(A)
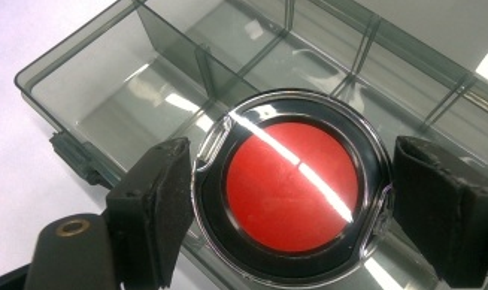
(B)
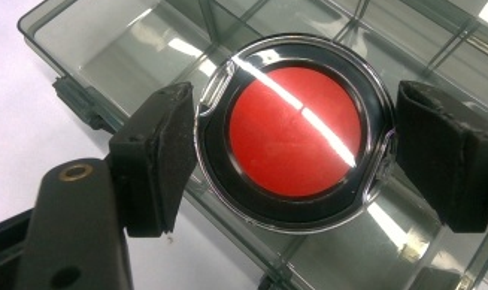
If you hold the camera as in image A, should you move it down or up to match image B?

Down

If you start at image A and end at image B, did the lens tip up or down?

Down

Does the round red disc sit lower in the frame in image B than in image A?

No

